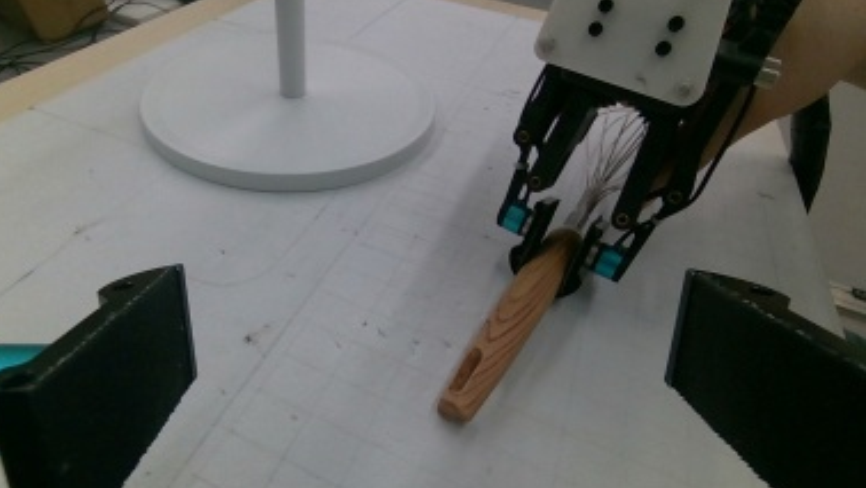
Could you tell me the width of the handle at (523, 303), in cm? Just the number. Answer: 2.0
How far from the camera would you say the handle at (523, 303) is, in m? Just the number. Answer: 0.223
